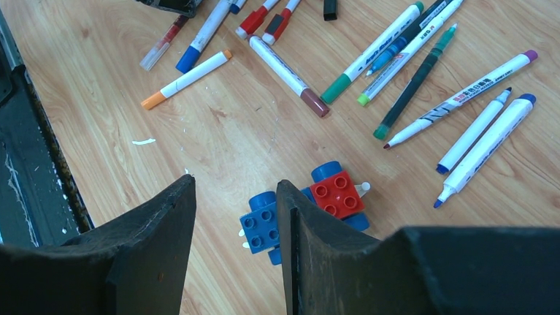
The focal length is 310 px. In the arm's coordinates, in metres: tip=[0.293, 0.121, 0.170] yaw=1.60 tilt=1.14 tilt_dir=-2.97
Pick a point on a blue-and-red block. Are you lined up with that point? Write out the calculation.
Blue-and-red block: at (333, 193)
Where the gripper would land if lowered straight down: (294, 204)
Gap right in the image ≈ 0.039 m
Gap up in the image ≈ 0.005 m
Image right, in the arm's axes = (cos(yaw), sin(yaw)) = (cos(1.60), sin(1.60)) = (-0.029, 1.000)
Image up, in the arm's axes = (-sin(yaw), cos(yaw)) = (-1.000, -0.029)
Move = gap right * image right + gap up * image up = 0.039 * (-0.029, 1.000) + 0.005 * (-1.000, -0.029) = (-0.006, 0.039) m
Goal = tip + move = (0.293, 0.121) + (-0.006, 0.039) = (0.287, 0.160) m
Length of the move = sqrt((-0.006)^2 + 0.039^2) = 0.039 m
Lined up (within 0.02 m)? 0.039 >= 0.02, so no
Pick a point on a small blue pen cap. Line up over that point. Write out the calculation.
Small blue pen cap: at (185, 65)
Where the gripper would land if lowered straight down: (294, 204)
Gap right in the image ≈ -0.116 m
Gap up in the image ≈ 0.160 m
Image right, in the arm's axes = (cos(yaw), sin(yaw)) = (cos(1.60), sin(1.60)) = (-0.029, 1.000)
Image up, in the arm's axes = (-sin(yaw), cos(yaw)) = (-1.000, -0.029)
Move = gap right * image right + gap up * image up = -0.116 * (-0.029, 1.000) + 0.160 * (-1.000, -0.029) = (-0.157, -0.121) m
Goal = tip + move = (0.293, 0.121) + (-0.157, -0.121) = (0.136, 0.000) m
Length of the move = sqrt((-0.157)^2 + (-0.121)^2) = 0.198 m
Lined up already (within 0.02 m)? 0.198 >= 0.02, so no
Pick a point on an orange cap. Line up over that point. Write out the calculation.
Orange cap: at (156, 98)
Where the gripper would land if lowered straight down: (294, 204)
Gap right in the image ≈ -0.156 m
Gap up in the image ≈ 0.128 m
Image right, in the arm's axes = (cos(yaw), sin(yaw)) = (cos(1.60), sin(1.60)) = (-0.029, 1.000)
Image up, in the arm's axes = (-sin(yaw), cos(yaw)) = (-1.000, -0.029)
Move = gap right * image right + gap up * image up = -0.156 * (-0.029, 1.000) + 0.128 * (-1.000, -0.029) = (-0.123, -0.160) m
Goal = tip + move = (0.293, 0.121) + (-0.123, -0.160) = (0.170, -0.039) m
Length of the move = sqrt((-0.123)^2 + (-0.160)^2) = 0.202 m
Lined up already (within 0.02 m)? 0.202 >= 0.02, so no
